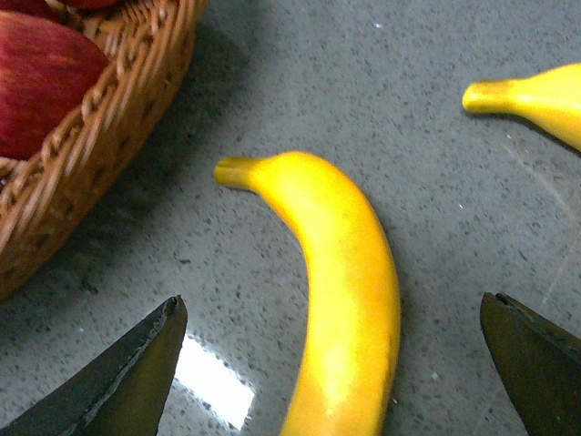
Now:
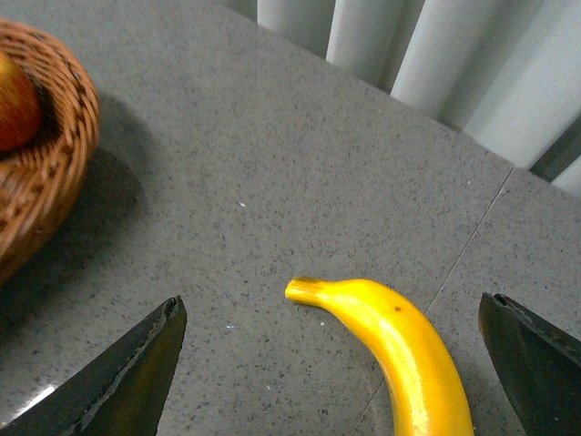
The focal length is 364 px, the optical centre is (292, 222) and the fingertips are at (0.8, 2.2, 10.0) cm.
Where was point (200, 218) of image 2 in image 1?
[334, 46]
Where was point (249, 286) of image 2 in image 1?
[411, 107]
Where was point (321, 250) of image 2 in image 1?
[488, 59]
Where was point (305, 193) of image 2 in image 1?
[453, 1]
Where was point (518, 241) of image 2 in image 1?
out of view
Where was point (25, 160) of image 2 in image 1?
[131, 14]
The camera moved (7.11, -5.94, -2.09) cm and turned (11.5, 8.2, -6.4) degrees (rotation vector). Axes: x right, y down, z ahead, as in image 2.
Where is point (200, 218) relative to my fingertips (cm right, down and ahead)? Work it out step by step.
Match in image 1: (334, 46)
Lens distortion: small
Corrected for the turn = (334, 46) rotated by (-11.5, -8.2, 6.4) degrees = (294, 133)
Disparity in x = 294 − 200 = 94 px
Pixels from centre = 294 − 292 = 2 px
Depth = (focal length × move right − pixels from centre × move ahead) / disparity = (364 × 7.11 − 2 × (-2.09)) / 94 = (2588.04 − (-4.18)) / 94 = 2592.22 / 94 = 27.6 cm
Right of the camera = (x − centre x) × depth / focal length = (200 − 292) × 27.6 / 364 = -7.0 cm
Down from the camera = (y − centre y) × depth / focal length = (218 − 222) × 27.6 / 364 = -0.3 cm
From the fingertips = (right, down, depth) − fingertips = (-7.0, -0.3, 27.6) − (0.8, 2.2, 10.0) = (-7.8, -2.5, 17.6) cm
Between the fingers? no
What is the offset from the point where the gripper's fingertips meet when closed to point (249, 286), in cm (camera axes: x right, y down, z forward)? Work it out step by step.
Match in image 1: (411, 107)
Lens distortion: small
Corrected for the turn = (411, 107) rotated by (-11.5, -8.2, 6.4) degrees = (359, 196)
Disparity in x = 359 − 249 = 110 px
Pixels from centre = 359 − 292 = 67 px
Depth = (focal length × move right − pixels from centre × move ahead) / disparity = (364 × 7.11 − 67 × (-2.09)) / 110 = (2588.04 − (-140.03)) / 110 = 2728.07 / 110 = 24.8 cm
Right of the camera = (x − centre x) × depth / focal length = (249 − 292) × 24.8 / 364 = -2.9 cm
Down from the camera = (y − centre y) × depth / focal length = (286 − 222) × 24.8 / 364 = 4.4 cm
From the fingertips = (right, down, depth) − fingertips = (-2.9, 4.4, 24.8) − (0.8, 2.2, 10.0) = (-3.7, 2.2, 14.8) cm
Between the fingers? no
